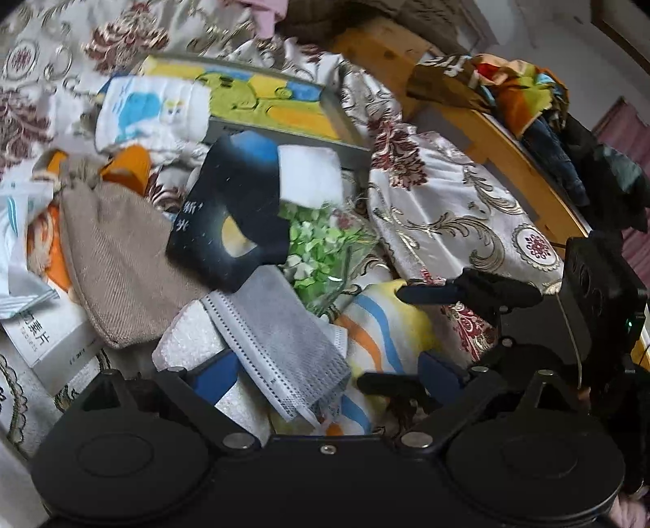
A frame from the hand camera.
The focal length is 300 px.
### How far from point column 190, row 351 is point column 247, row 341? (in inches) Leave out the unit.
1.2

### Estimate how far from the lens the gray mask at pixel column 284, row 341 is. (in inches) Leave out the unit.
6.2

### What's the z-distance of point column 106, row 293 from the camera? (in inches) Leave out the unit.
4.4

### Range to point column 190, row 351? (in inches) Leave out the unit.
5.3

